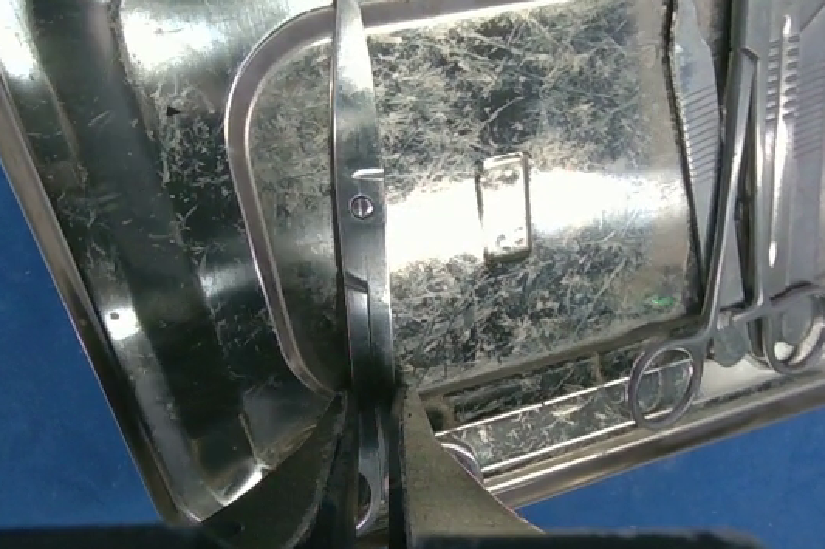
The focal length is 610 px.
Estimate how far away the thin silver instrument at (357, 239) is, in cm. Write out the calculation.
Physical size ≈ 1.0 cm
Endpoints: (336, 240), (384, 238)
Apparent size = √((384 − 336)² + (240 − 238)²) = 48 px
Depth = focal length × physical size / apparent size = 610 × 1.0 / 48 = 12.7 cm
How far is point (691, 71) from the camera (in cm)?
13.5
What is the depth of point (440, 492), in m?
0.083
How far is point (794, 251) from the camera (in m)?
0.163
